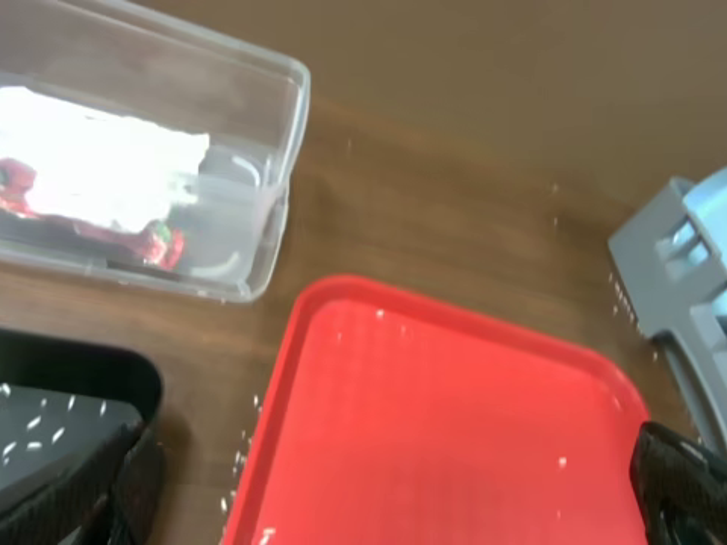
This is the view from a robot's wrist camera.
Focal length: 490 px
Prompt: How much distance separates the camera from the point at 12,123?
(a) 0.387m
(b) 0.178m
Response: a

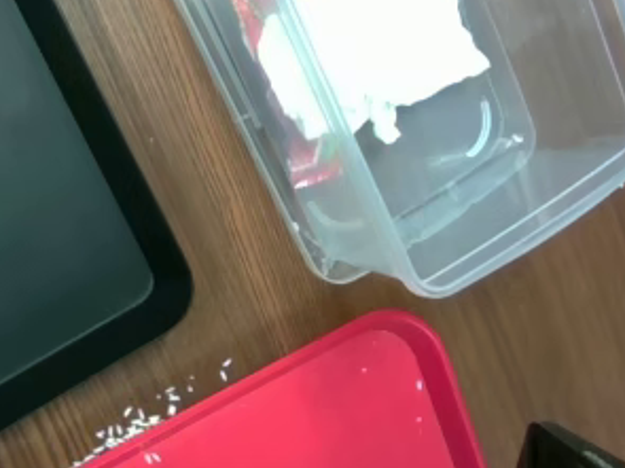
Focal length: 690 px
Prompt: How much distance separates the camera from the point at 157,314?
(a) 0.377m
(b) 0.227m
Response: a

